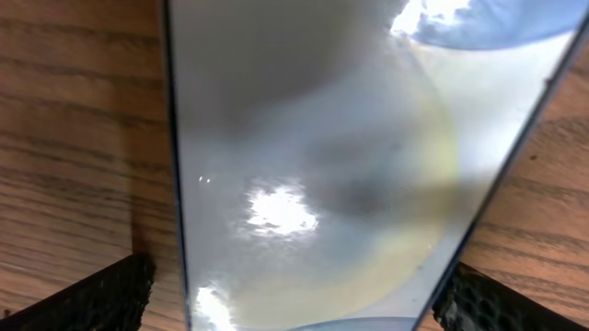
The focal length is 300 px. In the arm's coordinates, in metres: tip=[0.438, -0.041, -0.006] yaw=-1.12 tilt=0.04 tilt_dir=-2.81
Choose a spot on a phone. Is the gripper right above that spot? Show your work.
Phone: pixel (356, 106)
Going straight down, the gripper lands at: (292, 271)
Offset right in the image ≈ 0.014 m
Offset up in the image ≈ 0.056 m
Image right, in the arm's axes = (cos(yaw), sin(yaw)) = (cos(-1.12), sin(-1.12)) = (0.436, -0.900)
Image up, in the arm's axes = (-sin(yaw), cos(yaw)) = (0.900, 0.436)
Move = offset right · image right + offset up · image up = 0.014 · (0.436, -0.900) + 0.056 · (0.900, 0.436) = (0.057, 0.012) m
Target = tip + move = (0.438, -0.041) + (0.057, 0.012) = (0.495, -0.029) m
Distance to move = √(0.057² + 0.012²) = 0.058 m
Lined up (within 0.02 m)? 0.058 ≥ 0.02, so no
